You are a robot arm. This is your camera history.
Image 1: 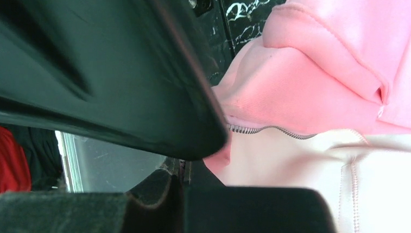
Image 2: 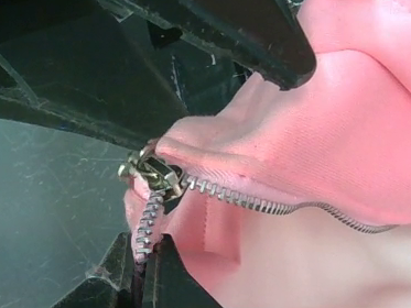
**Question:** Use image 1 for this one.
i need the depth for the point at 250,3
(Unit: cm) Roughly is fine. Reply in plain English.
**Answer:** It's roughly 38 cm from the lens.

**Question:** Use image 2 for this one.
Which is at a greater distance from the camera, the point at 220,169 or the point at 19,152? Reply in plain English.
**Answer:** The point at 19,152 sits farther back.

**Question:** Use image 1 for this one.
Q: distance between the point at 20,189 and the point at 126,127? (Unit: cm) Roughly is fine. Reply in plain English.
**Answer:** About 88 cm.

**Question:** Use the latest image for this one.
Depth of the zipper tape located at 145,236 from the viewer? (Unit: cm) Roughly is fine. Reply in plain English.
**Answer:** Maybe 13 cm.

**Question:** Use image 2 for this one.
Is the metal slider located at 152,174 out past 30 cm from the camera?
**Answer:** No

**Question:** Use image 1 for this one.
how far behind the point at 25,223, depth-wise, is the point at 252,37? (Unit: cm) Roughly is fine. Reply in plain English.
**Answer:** I'd say 35 cm.

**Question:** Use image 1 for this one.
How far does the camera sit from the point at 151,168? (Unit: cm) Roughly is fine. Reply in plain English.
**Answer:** About 50 cm from the camera.

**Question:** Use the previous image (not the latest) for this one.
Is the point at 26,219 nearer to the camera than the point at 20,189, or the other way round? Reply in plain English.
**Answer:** The point at 26,219 is nearer the lens.

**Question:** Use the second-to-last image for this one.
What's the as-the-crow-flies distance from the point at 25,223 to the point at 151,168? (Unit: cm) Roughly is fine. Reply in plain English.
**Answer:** Straight line: 49 cm.

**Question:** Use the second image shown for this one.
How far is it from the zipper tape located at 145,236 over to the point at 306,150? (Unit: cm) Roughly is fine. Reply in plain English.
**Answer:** The distance is about 6 cm.

